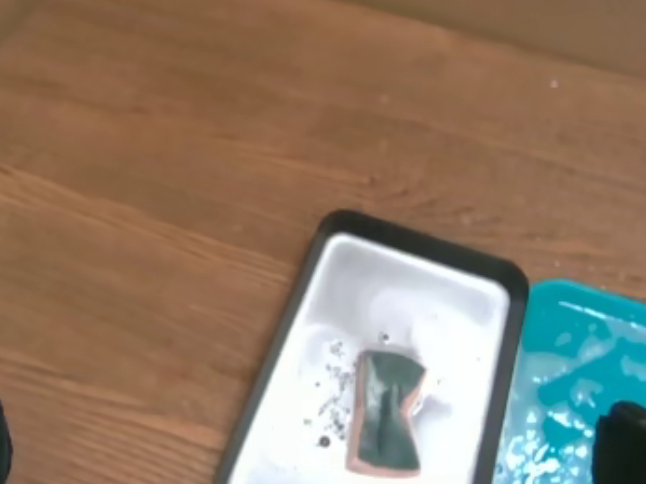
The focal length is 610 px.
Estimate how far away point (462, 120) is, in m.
0.658
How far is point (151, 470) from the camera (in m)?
0.464
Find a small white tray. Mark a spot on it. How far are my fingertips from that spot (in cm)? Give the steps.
Where the fingertips would meet: at (298, 430), depth ≈ 9.5 cm
Small white tray: at (399, 291), depth ≈ 53.8 cm
Forward = object depth - fingertip depth = 53.8 - 9.5 = 44.3 cm
Right of the fingertips ≈ 8.5 cm
Down from the fingertips ≈ 3.3 cm
Total distance = √(forward² + right² + down²) = √(44.3² + 8.5² + 3.3²) = 45.2 cm
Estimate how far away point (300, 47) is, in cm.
71.3
